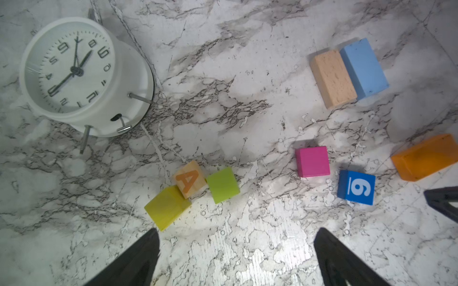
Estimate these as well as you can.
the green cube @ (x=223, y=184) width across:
3.1 centimeters.
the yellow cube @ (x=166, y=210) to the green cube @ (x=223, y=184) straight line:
6.3 centimeters.
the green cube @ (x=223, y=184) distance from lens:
17.7 centimeters.
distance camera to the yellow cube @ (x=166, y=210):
16.3 centimeters.
